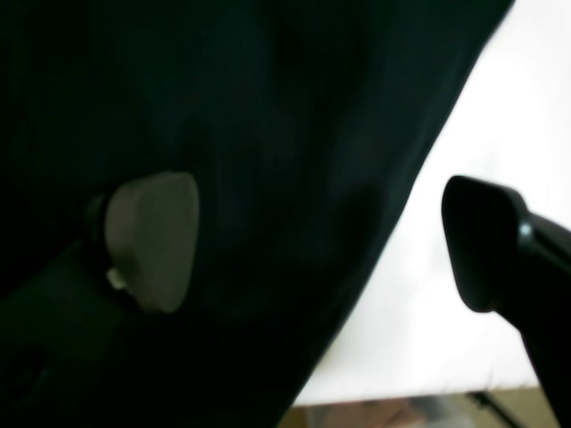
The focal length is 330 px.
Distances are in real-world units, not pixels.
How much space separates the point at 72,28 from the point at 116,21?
16 millimetres

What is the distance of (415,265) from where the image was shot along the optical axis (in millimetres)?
181

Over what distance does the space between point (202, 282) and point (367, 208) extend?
0.241ft

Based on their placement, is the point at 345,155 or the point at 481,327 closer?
the point at 345,155

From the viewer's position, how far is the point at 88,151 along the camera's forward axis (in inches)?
5.11

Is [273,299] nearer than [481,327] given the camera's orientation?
Yes

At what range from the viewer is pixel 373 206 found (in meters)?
0.137

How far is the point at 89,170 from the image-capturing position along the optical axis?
0.427 ft

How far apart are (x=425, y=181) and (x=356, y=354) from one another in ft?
0.348

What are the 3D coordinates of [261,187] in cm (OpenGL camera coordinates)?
(-0.9, 1.1, -13.2)

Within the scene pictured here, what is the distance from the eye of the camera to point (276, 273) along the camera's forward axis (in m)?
0.136

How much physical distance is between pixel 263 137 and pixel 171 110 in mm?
36

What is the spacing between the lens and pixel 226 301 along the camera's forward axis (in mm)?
134

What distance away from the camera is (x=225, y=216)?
13.1 cm

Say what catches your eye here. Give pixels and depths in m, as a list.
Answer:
- t-shirt (233, 119): 0.131 m

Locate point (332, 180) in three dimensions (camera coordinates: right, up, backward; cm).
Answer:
(2.0, 1.4, -13.5)

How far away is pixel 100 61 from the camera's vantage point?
0.127 metres
